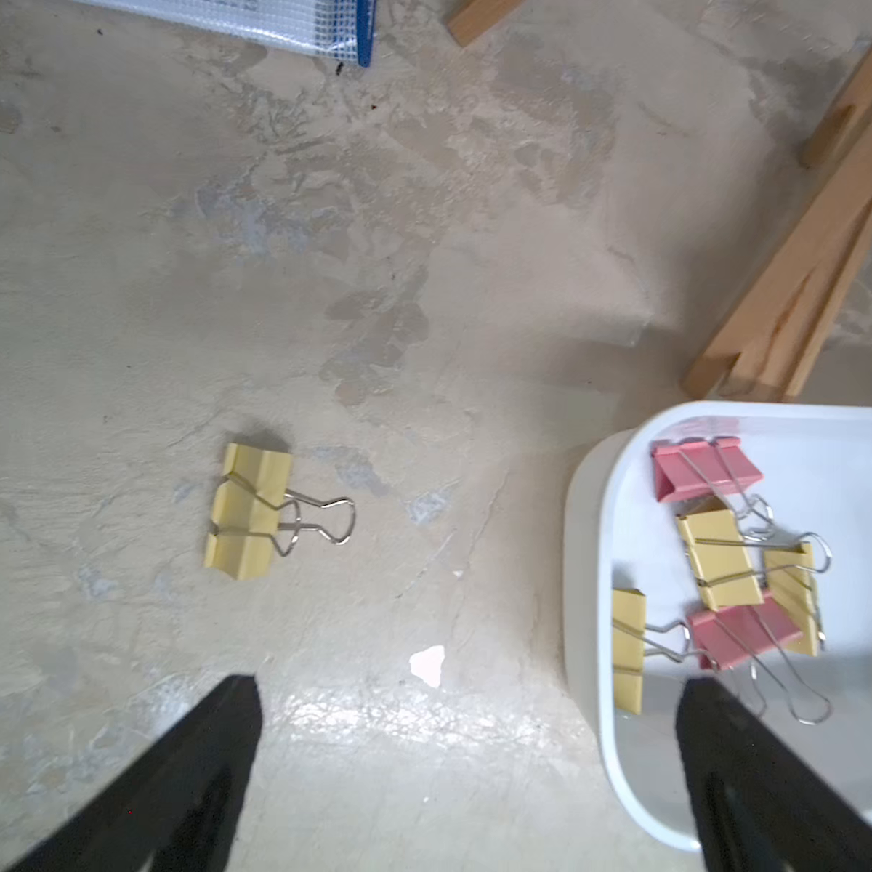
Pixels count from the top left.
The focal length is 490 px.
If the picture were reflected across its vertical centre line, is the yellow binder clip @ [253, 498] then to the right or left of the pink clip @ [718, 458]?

Right

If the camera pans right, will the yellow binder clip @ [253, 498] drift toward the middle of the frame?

No

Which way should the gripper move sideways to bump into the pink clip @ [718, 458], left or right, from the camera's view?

Right

